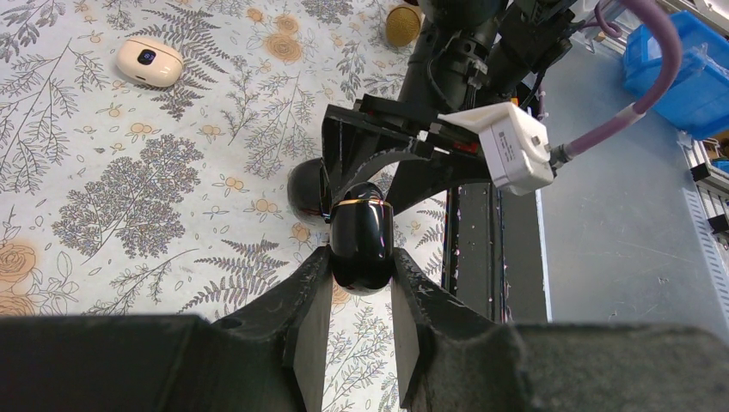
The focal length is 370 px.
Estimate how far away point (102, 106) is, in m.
0.332
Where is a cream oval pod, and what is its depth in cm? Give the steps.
Position in the image: (148, 60)
Endpoints: (142, 81), (158, 41)
Size in pixels = sqrt((158 - 142)**2 + (81 - 41)**2) = 43 px
True size ~ 4.2 cm
Distance from the camera = focal length * true size / size in pixels = 370 * 4.2 / 43 = 36.1 cm
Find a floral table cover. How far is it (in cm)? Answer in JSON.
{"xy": [150, 227], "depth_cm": 30.5}
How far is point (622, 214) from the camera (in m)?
0.554
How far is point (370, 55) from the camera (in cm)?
49.6
